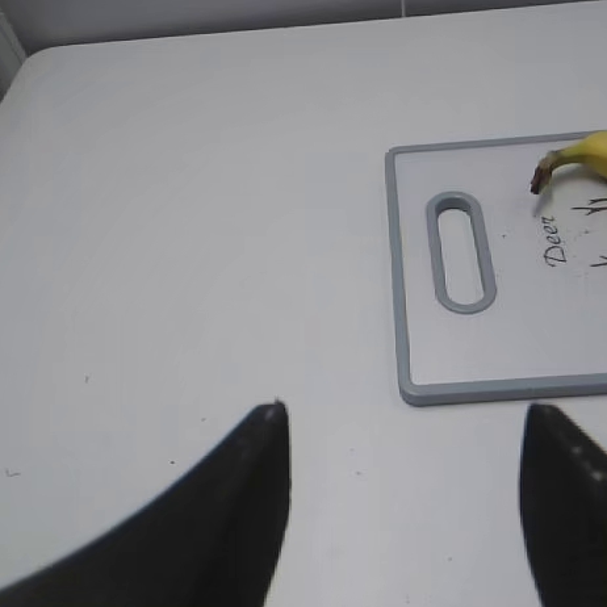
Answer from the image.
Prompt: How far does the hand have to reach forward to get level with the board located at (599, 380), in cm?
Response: 22.5 centimetres.

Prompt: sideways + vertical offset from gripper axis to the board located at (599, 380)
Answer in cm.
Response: Move the gripper 11.5 centimetres to the right and 11.1 centimetres down.

